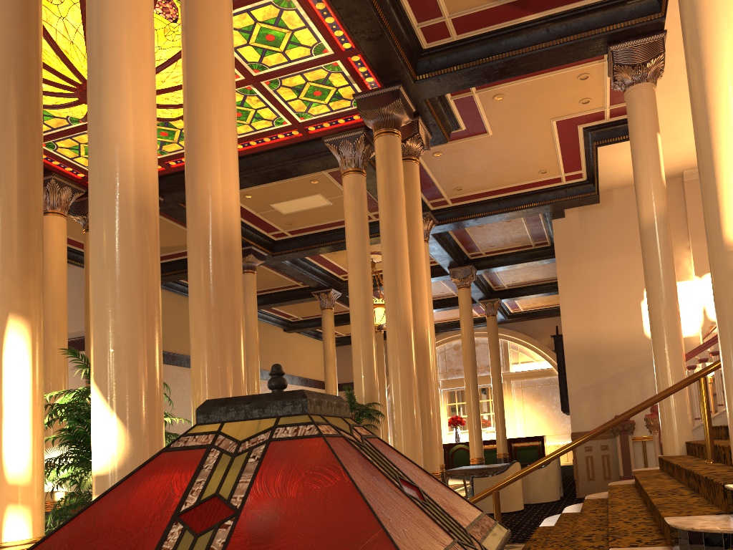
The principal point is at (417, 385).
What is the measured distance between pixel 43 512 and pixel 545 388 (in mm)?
21721

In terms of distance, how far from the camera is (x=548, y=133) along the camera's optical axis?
10.2 metres

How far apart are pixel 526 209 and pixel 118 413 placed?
10.8m

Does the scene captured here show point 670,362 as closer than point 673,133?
Yes

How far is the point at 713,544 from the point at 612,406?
33.8 ft

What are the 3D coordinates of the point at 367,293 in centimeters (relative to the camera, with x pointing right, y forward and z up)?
(-71, 895, 132)

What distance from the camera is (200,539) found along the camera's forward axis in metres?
0.37

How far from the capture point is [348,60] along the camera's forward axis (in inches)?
308

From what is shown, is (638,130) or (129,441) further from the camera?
(638,130)

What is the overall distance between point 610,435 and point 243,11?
31.9ft

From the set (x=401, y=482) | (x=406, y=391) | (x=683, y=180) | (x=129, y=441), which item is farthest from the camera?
(x=683, y=180)

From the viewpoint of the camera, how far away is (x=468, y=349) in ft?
52.8

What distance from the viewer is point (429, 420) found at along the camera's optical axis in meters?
8.51

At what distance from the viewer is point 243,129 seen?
9.28 metres

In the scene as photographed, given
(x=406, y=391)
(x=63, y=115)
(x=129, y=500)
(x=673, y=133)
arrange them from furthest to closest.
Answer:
1. (x=673, y=133)
2. (x=63, y=115)
3. (x=406, y=391)
4. (x=129, y=500)

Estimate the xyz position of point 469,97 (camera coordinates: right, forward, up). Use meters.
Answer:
(0.71, 8.93, 4.15)

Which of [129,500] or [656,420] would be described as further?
[656,420]

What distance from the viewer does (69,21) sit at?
6.26m

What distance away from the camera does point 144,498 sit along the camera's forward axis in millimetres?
407

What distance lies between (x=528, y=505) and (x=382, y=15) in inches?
343

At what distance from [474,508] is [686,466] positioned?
4810mm

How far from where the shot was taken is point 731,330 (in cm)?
313

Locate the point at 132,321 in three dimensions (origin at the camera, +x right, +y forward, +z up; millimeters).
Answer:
(-1465, 3207, 330)
